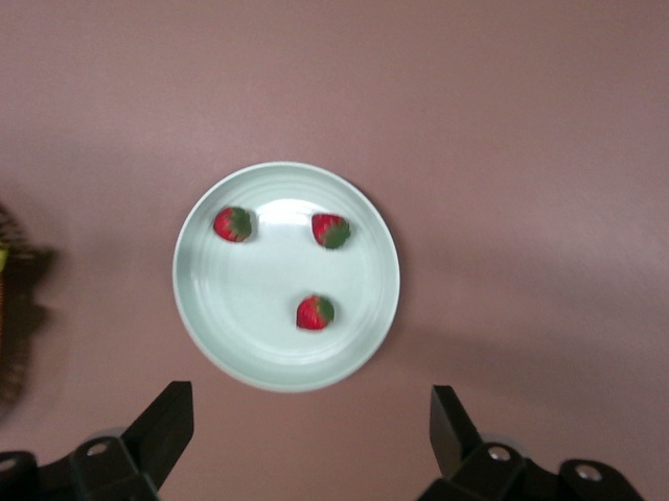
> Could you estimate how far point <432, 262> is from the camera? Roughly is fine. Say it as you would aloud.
fourteen inches
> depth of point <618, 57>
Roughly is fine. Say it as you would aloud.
thirteen inches
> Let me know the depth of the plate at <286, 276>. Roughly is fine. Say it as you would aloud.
fifteen inches
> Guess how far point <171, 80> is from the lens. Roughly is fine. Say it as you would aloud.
fourteen inches
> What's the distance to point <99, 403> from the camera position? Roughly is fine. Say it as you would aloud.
sixteen inches
